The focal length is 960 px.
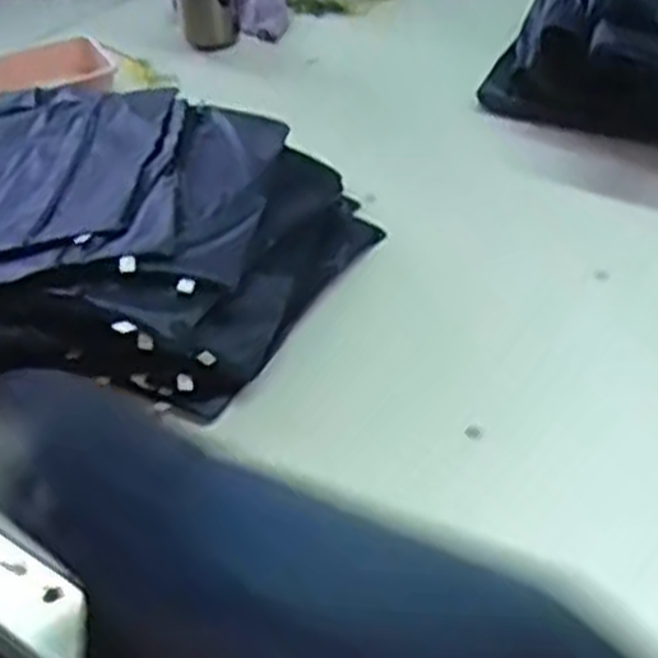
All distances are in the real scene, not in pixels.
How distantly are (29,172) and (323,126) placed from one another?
1.040 ft

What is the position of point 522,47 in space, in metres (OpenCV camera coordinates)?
(0.215, -0.314, 1.070)

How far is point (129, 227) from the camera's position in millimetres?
748

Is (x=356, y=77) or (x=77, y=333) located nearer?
(x=77, y=333)

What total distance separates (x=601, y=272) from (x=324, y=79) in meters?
0.458

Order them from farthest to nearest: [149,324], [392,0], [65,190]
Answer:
1. [392,0]
2. [65,190]
3. [149,324]

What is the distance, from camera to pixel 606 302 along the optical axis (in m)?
0.807

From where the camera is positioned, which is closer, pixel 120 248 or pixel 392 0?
pixel 120 248

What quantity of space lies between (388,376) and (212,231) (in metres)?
0.183

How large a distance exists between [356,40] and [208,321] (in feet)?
2.139

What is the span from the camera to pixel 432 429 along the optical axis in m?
0.688

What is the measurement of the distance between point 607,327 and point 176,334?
34.4cm

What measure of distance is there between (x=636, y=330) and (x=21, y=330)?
0.477 meters

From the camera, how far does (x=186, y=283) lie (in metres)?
0.706

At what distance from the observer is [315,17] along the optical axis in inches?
51.06

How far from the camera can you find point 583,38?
972 mm

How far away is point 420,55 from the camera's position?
117.5 cm

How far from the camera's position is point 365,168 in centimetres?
97.4

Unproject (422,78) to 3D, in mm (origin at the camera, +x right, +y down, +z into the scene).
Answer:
(111, -296, 1132)

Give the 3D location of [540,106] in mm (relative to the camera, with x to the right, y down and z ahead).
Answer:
(228, -240, 1038)

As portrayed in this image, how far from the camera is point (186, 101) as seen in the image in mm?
934

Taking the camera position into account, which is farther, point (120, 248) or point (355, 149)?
point (355, 149)

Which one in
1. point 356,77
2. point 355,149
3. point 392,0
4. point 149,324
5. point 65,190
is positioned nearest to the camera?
point 149,324
